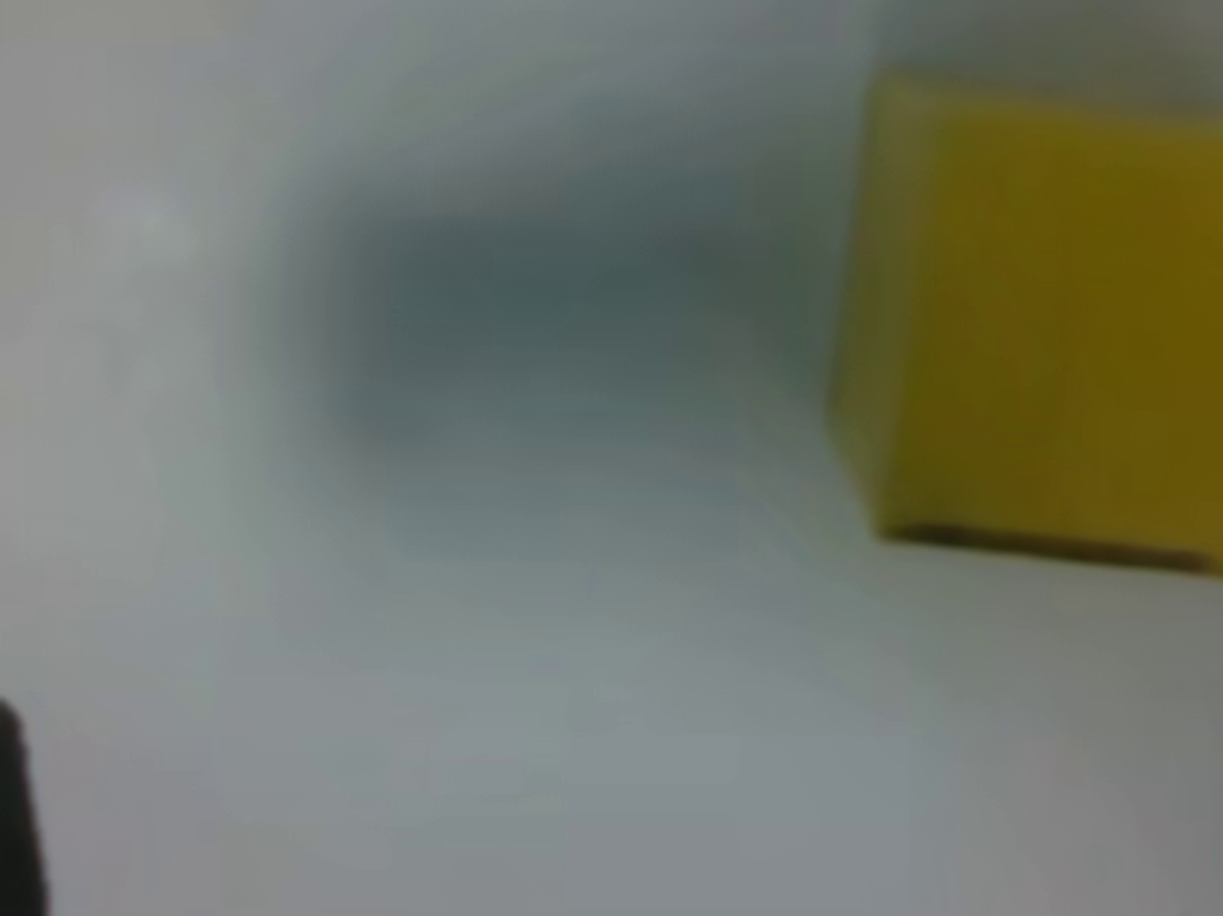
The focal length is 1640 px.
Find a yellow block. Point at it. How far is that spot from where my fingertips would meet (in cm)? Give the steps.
Where the fingertips would meet: pixel (604, 757), depth ≈ 12.0 cm
Yellow block: pixel (1105, 331), depth ≈ 14.0 cm
Ahead = object depth - fingertip depth = 14.0 - 12.0 = 2.0 cm
Right of the fingertips ≈ 4.3 cm
Down from the fingertips ≈ -3.1 cm
Total distance = sqrt(ahead^2 + right^2 + down^2) = sqrt(2.0^2 + 4.3^2 + (-3.1)^2) = 5.7 cm
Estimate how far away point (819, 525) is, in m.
0.189
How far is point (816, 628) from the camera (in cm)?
19.1
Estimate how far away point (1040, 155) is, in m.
0.139
